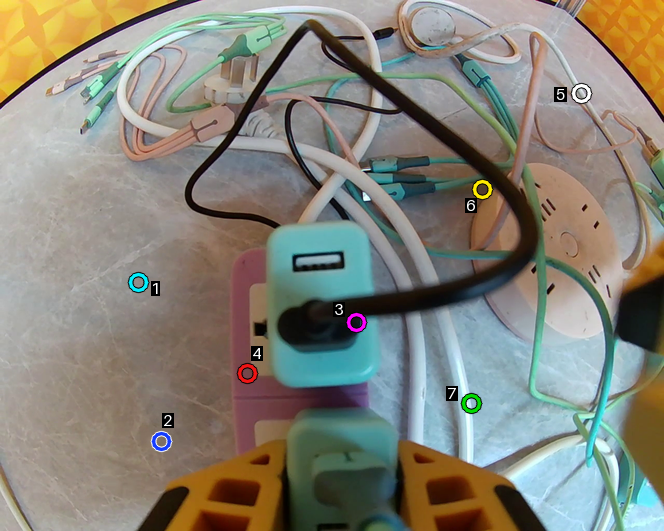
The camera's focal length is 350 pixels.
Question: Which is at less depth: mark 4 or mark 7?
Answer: mark 4

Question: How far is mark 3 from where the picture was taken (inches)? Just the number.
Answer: 2.9

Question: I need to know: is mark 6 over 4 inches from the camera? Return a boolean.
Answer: true

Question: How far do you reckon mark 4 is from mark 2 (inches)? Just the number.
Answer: 2.6

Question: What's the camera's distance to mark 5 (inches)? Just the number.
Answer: 9.3

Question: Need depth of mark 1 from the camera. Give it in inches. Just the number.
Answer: 6.0

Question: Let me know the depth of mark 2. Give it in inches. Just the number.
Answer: 5.2

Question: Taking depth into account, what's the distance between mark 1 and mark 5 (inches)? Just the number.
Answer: 15.9

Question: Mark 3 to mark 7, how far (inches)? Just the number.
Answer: 4.4

